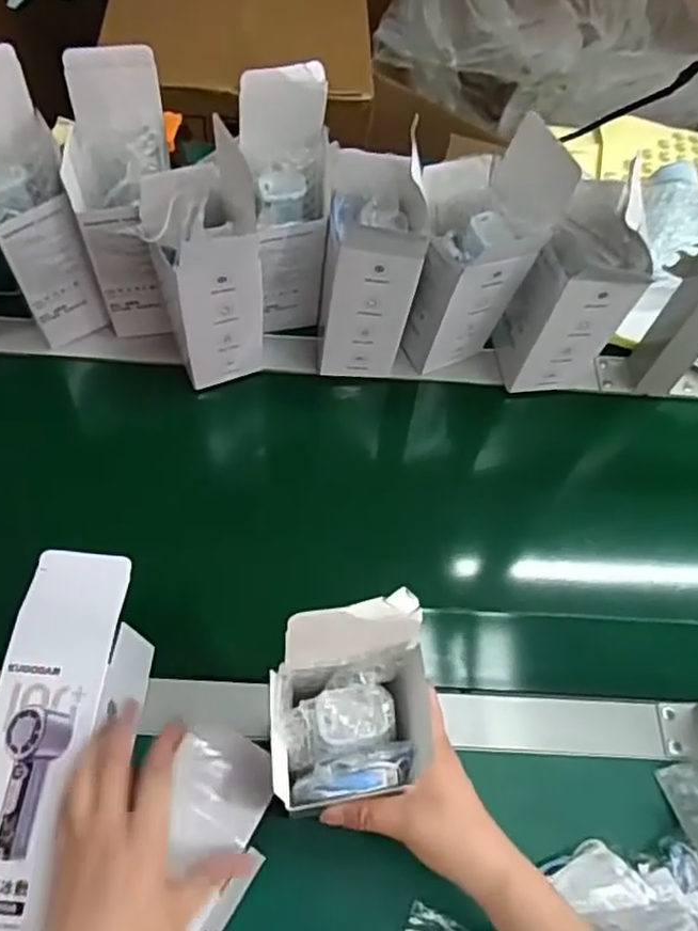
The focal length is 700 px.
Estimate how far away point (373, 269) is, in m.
0.58
